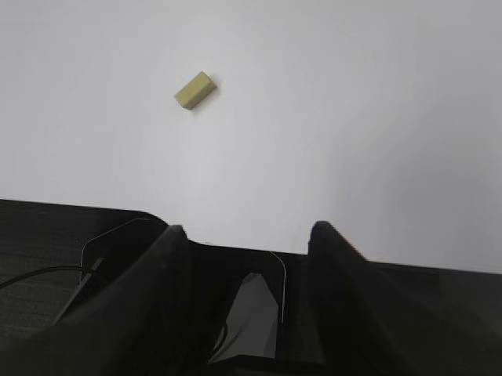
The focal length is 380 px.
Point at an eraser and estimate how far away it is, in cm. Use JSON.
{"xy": [194, 89], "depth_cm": 30.3}
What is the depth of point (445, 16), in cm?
29.6
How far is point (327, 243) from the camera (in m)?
0.102
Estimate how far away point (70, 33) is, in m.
0.334
